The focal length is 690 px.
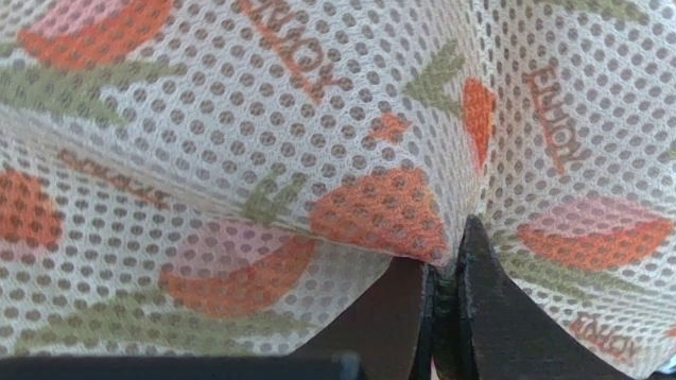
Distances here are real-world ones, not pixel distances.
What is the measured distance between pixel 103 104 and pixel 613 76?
95 millimetres

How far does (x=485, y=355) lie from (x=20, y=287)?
98 mm

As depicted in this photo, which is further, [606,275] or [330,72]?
[606,275]

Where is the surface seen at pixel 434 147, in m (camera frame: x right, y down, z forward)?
(0.017, -0.008, 0.119)

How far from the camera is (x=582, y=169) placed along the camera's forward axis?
0.453 feet

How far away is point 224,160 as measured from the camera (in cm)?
12.1

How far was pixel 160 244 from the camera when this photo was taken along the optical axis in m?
0.141

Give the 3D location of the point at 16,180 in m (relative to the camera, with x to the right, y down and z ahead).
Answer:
(-0.059, -0.002, 0.139)

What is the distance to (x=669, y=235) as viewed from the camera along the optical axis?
0.139 meters

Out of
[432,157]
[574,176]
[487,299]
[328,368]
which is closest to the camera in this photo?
[328,368]

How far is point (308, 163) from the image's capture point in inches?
4.61

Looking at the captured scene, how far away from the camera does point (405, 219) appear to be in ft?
0.381

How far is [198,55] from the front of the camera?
0.121 meters

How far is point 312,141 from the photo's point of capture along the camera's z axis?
11.7 cm

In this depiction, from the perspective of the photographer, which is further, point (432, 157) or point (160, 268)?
point (160, 268)

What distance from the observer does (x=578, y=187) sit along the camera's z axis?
0.139 meters

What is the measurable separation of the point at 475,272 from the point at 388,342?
0.098 feet

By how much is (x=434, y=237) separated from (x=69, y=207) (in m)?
0.070

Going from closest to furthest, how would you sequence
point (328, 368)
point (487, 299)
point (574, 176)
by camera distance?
point (328, 368) < point (487, 299) < point (574, 176)

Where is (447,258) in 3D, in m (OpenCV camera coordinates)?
(0.019, 0.012, 0.117)

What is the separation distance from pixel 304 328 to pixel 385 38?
6.2 cm

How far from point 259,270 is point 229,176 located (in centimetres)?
2.6

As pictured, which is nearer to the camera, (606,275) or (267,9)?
(267,9)
